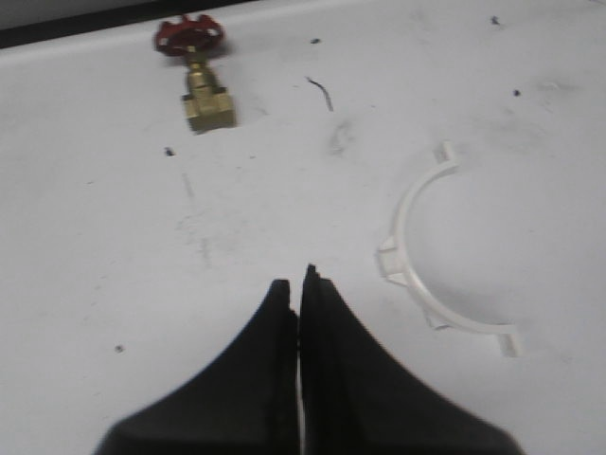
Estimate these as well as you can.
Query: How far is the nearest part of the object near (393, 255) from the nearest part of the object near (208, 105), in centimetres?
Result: 13
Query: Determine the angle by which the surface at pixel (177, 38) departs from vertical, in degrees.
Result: 5
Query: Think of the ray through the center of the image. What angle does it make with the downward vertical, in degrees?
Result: 14
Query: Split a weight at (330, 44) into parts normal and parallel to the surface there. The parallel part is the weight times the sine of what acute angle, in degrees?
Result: 0
